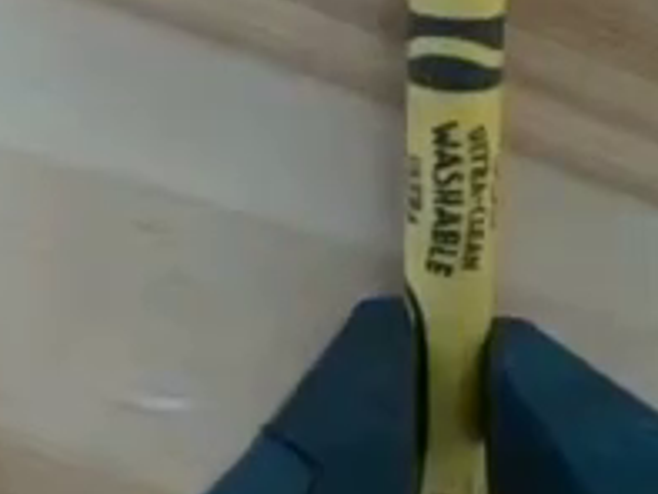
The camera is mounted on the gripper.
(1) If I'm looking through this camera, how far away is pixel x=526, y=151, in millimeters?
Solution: roughly 101 millimeters
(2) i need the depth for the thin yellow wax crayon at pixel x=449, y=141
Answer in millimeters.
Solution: roughly 96 millimeters
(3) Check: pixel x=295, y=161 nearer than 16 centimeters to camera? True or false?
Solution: true
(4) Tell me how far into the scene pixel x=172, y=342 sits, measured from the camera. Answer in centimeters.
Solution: roughly 11.4 centimeters
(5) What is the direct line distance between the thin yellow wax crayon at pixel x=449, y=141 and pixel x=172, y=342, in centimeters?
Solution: roughly 3.7 centimeters
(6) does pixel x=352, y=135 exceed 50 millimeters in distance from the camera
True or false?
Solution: true
